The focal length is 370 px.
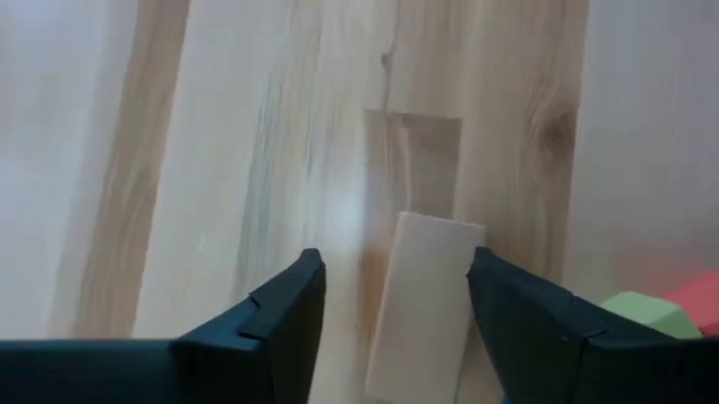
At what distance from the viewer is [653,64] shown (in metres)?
0.139

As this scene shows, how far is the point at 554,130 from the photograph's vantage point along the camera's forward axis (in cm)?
14.2

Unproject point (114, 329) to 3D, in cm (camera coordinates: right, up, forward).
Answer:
(-11.2, -5.6, 16.2)

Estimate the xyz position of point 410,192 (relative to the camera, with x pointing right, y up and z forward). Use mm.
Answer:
(19, 5, 148)

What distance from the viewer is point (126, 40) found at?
17.4 cm

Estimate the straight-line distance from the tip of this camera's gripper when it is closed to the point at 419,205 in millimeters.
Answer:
44

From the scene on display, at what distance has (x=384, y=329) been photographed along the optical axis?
145 mm

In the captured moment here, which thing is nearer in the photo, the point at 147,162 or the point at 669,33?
the point at 669,33

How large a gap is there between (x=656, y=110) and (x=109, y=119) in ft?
0.772

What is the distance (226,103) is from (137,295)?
9.5 centimetres

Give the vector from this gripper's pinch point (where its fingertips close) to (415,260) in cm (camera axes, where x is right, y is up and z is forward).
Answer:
(1.1, -0.3, 3.6)

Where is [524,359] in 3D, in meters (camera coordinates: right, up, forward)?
(0.034, -0.032, 0.075)

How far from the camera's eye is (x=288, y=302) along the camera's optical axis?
2.82 inches

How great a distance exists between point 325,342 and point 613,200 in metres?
0.125

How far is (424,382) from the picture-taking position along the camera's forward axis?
141 millimetres

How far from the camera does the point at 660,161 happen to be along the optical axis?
13.6 centimetres

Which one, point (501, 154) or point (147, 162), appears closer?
point (501, 154)

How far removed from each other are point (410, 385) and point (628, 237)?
0.100 meters

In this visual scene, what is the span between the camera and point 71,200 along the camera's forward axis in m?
0.171

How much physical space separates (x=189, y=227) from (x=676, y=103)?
204 millimetres

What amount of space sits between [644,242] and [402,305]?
0.093 meters

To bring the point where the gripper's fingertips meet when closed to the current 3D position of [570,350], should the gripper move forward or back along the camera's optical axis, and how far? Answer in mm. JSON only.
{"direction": "back", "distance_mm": 49}

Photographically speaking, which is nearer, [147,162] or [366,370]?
[366,370]

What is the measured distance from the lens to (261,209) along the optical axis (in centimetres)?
15.7

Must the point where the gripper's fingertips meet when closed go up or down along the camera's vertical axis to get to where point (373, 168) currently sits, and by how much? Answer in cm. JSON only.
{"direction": "up", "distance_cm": 3.4}
